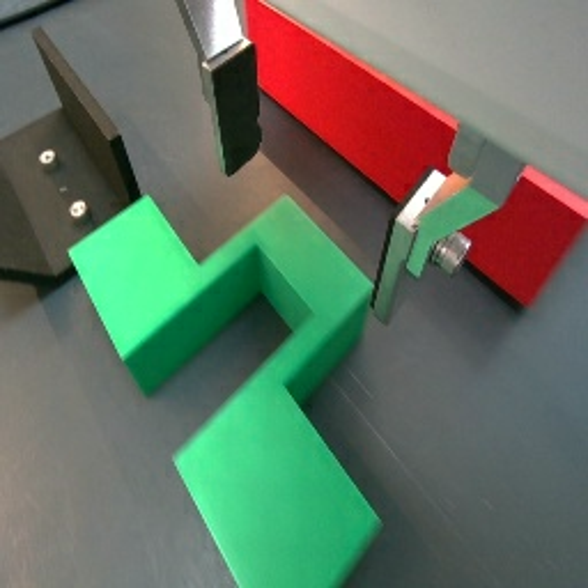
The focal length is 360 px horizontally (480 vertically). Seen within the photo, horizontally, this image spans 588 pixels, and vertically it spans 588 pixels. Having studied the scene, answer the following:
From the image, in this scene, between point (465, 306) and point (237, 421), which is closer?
point (237, 421)

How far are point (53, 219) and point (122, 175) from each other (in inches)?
2.26

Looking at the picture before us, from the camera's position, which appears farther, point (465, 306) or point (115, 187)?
point (115, 187)

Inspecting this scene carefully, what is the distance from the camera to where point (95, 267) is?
17.0cm

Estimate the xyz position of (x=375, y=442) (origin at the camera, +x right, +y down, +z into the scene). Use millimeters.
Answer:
(40, 50, 161)

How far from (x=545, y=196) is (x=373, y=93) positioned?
0.10 m

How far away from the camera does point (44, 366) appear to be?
181mm

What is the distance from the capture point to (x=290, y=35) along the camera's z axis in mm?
233

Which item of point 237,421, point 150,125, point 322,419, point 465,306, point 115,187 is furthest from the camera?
point 150,125

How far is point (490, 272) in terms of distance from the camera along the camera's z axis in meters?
0.19

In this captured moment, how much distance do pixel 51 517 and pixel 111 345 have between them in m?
0.06

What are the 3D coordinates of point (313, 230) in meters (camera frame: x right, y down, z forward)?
(0.013, -0.023, 0.178)

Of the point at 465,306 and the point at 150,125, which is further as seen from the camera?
the point at 150,125

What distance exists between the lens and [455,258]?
0.12 meters

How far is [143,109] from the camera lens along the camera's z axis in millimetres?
278

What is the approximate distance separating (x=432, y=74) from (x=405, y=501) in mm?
129

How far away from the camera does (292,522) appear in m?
0.12

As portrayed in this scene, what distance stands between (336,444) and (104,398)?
112mm

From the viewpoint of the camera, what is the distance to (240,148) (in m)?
0.17

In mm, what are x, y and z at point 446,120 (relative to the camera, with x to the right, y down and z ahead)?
(79, -64, 177)

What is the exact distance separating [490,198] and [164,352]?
0.14m

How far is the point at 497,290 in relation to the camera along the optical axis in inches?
7.75

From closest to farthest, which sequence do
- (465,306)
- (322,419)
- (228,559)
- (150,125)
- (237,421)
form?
(228,559) < (237,421) < (322,419) < (465,306) < (150,125)
